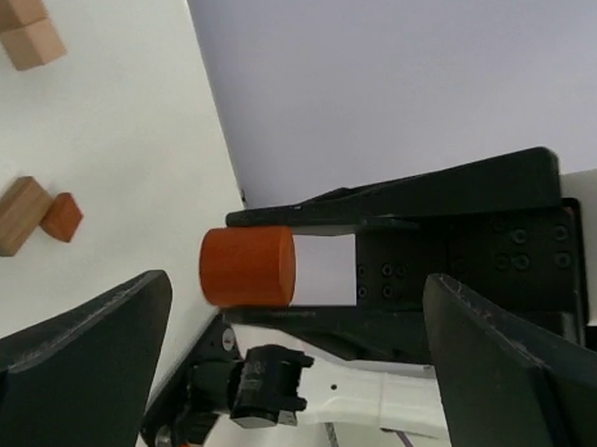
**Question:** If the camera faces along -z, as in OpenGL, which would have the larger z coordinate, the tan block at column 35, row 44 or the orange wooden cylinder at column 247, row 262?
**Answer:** The orange wooden cylinder.

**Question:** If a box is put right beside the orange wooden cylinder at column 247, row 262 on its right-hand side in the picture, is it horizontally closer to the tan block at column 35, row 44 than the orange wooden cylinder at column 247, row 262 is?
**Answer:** No.

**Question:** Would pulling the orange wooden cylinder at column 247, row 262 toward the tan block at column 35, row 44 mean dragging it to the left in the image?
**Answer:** Yes.

